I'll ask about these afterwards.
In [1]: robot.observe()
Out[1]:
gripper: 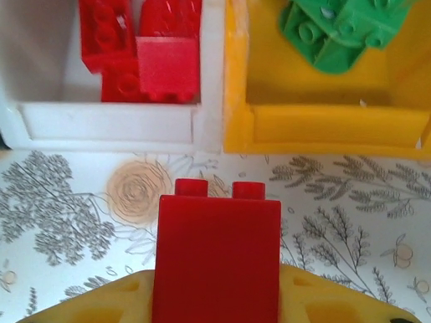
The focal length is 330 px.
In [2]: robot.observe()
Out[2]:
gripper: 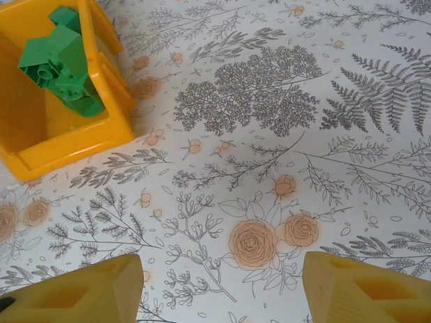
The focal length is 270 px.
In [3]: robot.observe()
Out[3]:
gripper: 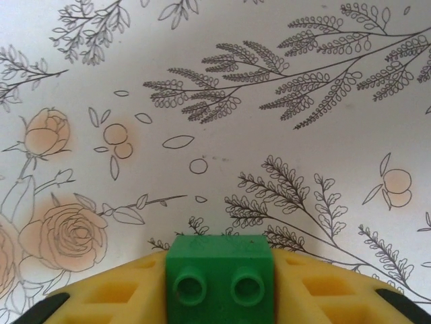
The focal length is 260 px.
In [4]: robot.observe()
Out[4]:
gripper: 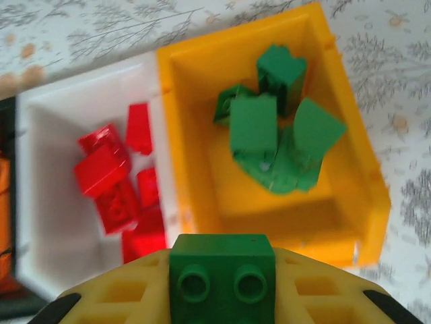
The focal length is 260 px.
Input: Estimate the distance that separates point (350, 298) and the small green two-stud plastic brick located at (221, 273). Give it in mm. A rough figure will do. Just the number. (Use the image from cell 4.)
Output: 34
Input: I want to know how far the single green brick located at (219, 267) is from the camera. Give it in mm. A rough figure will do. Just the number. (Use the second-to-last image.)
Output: 76
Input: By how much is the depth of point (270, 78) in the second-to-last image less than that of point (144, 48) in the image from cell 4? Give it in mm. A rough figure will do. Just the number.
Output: 200
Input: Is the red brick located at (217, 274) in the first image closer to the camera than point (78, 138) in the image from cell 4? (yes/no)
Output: Yes
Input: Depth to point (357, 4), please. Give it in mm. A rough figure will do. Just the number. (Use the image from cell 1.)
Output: 171
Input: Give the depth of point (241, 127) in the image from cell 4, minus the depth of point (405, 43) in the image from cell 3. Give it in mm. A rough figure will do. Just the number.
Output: 90
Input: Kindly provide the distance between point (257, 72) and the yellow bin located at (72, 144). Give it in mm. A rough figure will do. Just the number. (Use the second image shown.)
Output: 195
